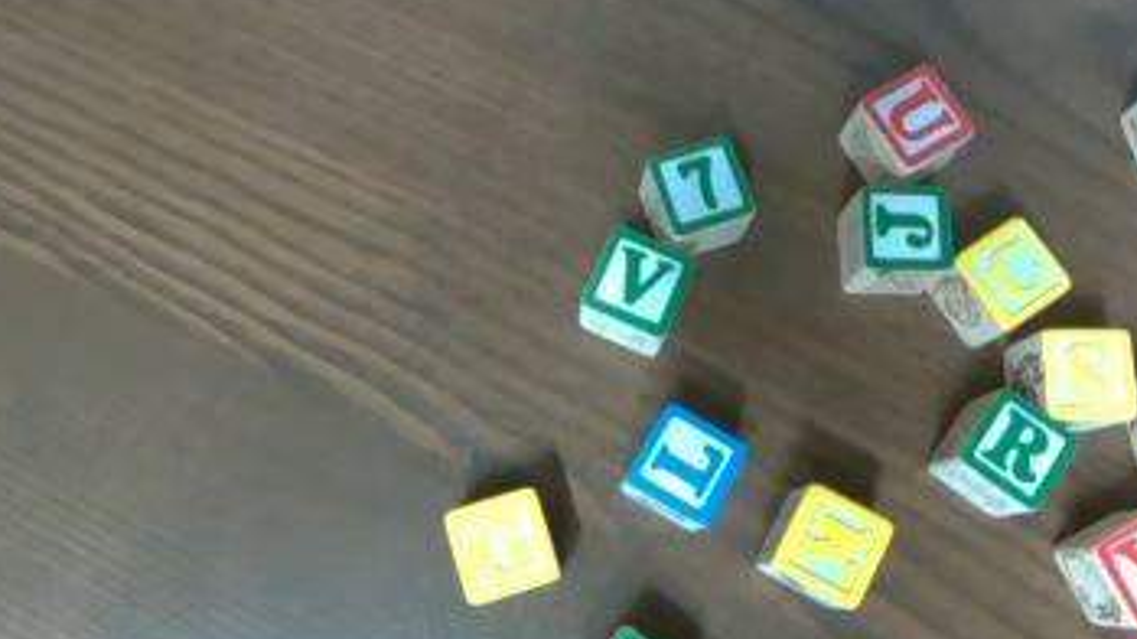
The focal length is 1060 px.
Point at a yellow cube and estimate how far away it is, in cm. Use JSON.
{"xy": [500, 536], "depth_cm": 33.1}
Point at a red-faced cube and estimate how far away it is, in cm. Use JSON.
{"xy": [1135, 572], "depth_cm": 33.2}
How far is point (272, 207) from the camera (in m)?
0.384
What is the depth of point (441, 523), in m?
0.361
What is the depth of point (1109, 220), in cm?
38.8
